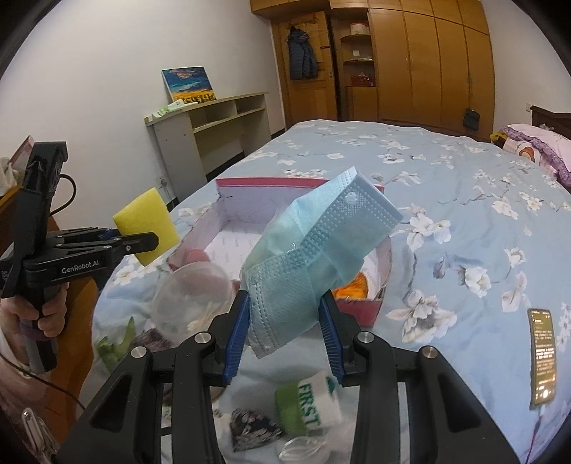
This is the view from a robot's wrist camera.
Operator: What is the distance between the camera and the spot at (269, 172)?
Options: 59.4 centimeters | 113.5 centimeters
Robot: 59.4 centimeters
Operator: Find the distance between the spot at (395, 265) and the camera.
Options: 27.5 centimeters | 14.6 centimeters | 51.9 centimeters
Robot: 27.5 centimeters
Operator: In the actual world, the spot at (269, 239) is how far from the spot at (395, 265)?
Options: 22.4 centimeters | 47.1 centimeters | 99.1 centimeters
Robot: 22.4 centimeters
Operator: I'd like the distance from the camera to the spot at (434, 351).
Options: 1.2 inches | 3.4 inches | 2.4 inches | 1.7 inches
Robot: 2.4 inches
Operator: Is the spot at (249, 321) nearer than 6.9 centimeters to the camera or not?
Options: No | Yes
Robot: No
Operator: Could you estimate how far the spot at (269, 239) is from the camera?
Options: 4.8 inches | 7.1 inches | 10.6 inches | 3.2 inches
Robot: 4.8 inches
